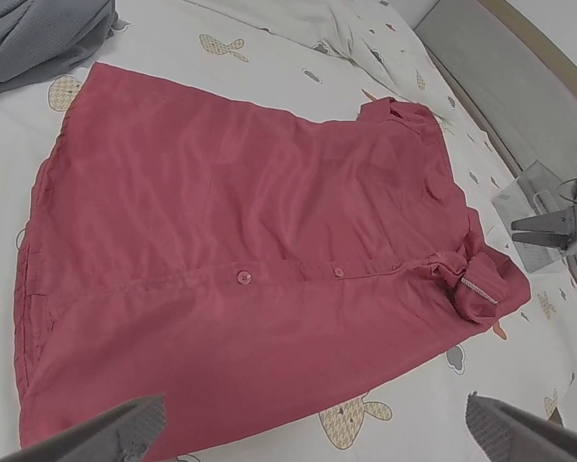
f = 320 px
The spot at <83, 147> has a depth from the camera of 26 cm.
The spot at <175, 230> has a depth from the camera of 26 cm.
The spot at <308, 208> has a depth from the camera of 35 cm.
The spot at <459, 381> has a depth from the camera of 34 cm.
The spot at <399, 189> has a depth from the camera of 46 cm.
